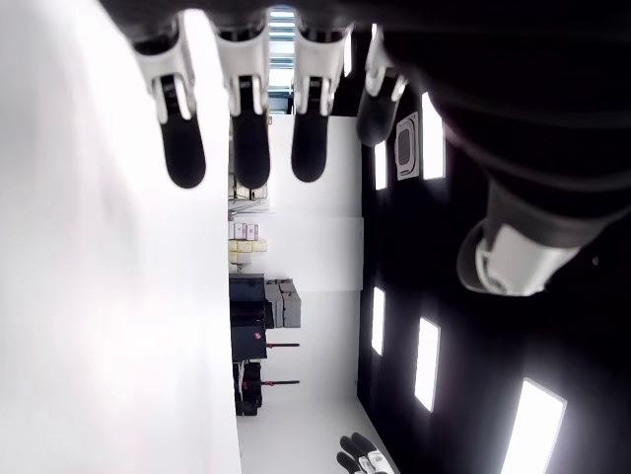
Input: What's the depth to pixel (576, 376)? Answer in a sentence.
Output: The depth of pixel (576, 376) is 2.04 metres.
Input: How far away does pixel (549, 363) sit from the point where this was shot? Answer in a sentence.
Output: The estimated depth of pixel (549, 363) from the camera is 2.29 metres.
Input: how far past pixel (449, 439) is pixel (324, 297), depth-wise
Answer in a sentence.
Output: The additional distance from the camera to pixel (324, 297), beyond pixel (449, 439), is 1.54 metres.
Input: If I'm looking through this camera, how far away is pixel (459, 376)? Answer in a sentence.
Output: Looking through the camera, pixel (459, 376) is about 3.20 metres away.
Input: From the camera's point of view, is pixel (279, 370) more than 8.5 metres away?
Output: No
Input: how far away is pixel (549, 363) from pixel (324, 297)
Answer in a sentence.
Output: Going straight from pixel (324, 297) to pixel (549, 363) covers 2.83 metres.
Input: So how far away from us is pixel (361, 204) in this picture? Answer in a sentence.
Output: The range from the camera to pixel (361, 204) is 4.80 metres.
